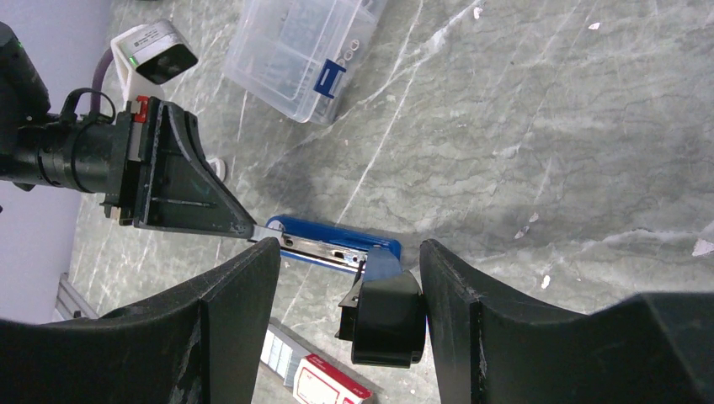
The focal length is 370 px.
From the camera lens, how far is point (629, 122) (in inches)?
7.85

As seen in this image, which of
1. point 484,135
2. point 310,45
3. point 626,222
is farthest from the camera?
point 310,45

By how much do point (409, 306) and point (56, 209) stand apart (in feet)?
2.814

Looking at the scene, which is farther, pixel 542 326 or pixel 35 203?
pixel 35 203

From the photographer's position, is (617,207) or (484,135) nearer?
(617,207)

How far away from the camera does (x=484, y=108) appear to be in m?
0.248

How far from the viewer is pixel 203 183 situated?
0.295 meters

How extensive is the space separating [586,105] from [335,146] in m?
0.193

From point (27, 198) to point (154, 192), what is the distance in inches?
24.11

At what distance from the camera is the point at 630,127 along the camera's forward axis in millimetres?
199

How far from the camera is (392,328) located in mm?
121

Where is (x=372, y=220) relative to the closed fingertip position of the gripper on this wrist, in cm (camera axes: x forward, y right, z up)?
(14.8, 1.3, 0.2)

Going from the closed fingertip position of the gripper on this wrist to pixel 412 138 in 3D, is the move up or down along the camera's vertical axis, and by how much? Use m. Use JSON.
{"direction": "up", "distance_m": 0.066}

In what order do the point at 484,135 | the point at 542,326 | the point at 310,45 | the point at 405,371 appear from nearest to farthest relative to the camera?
the point at 542,326
the point at 484,135
the point at 405,371
the point at 310,45

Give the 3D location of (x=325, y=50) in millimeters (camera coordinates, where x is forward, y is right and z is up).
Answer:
(284, -30, 116)

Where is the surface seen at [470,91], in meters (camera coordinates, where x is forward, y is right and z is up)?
(0.255, 0.075, 0.076)

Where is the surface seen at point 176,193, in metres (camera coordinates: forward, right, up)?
(0.292, -0.150, 0.006)

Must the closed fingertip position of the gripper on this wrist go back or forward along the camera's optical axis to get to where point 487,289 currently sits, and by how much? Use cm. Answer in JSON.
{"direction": "back", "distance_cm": 6.0}

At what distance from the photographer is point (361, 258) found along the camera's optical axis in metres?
0.275

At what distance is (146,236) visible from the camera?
21.11 inches

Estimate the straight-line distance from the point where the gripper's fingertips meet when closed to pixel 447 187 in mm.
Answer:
132

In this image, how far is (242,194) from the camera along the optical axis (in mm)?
403

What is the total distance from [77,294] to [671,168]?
2.931 feet

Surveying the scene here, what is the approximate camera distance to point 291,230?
0.340 meters

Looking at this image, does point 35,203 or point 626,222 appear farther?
point 35,203

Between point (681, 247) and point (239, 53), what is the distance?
0.370 meters

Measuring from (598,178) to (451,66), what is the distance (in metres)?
0.125
